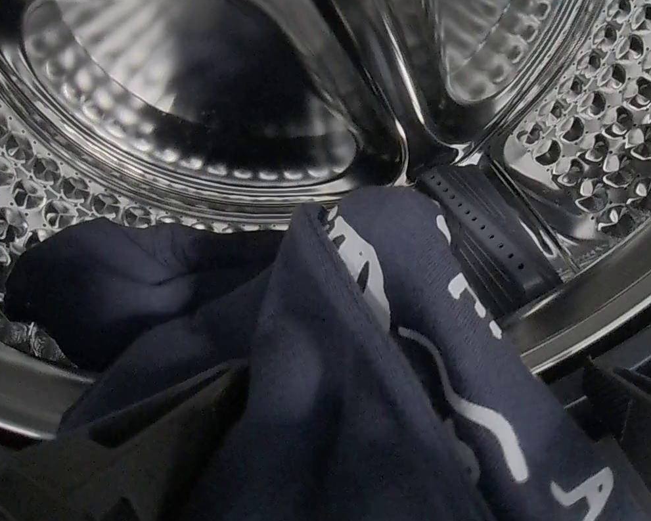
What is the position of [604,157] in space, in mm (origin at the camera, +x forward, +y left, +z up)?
(160, -172, 60)

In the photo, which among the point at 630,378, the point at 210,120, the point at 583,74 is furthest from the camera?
the point at 210,120

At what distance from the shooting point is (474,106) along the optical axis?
0.784ft

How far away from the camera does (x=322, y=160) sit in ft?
0.944

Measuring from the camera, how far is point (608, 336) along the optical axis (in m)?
0.087

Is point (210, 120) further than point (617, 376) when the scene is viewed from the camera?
Yes

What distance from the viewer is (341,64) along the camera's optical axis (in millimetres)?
214

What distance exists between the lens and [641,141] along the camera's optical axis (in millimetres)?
135

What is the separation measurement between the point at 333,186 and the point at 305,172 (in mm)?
28

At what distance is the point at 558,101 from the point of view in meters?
0.188

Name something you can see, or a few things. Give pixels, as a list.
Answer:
- cloth (378,480)

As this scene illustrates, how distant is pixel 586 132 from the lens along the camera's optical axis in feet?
0.555

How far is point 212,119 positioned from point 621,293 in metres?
0.278

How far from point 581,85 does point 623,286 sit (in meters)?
0.170

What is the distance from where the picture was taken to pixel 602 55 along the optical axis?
0.150 metres

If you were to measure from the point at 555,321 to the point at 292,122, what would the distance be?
9.23 inches

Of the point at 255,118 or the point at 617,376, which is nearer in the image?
the point at 617,376

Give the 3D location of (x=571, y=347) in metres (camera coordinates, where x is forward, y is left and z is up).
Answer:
(0.095, -0.079, -0.033)
